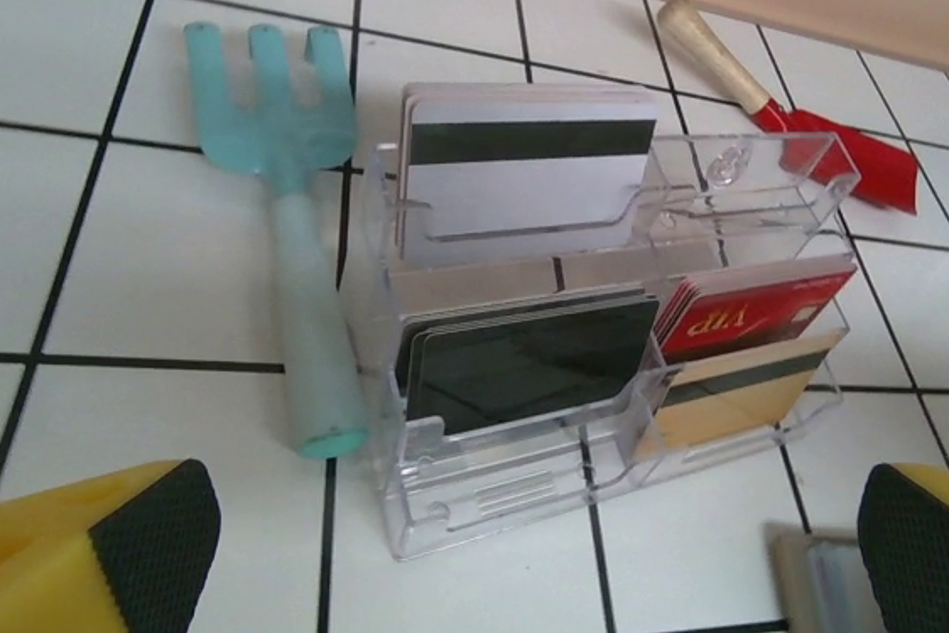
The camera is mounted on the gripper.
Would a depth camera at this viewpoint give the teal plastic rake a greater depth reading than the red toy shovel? No.
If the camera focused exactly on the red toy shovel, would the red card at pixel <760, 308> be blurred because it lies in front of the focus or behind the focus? In front of the focus.
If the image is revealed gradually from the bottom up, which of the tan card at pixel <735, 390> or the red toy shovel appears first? The tan card.
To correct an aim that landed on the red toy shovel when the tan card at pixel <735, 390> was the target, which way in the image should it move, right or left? Left.
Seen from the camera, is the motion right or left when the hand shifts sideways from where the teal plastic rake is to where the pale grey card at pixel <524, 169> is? Right.
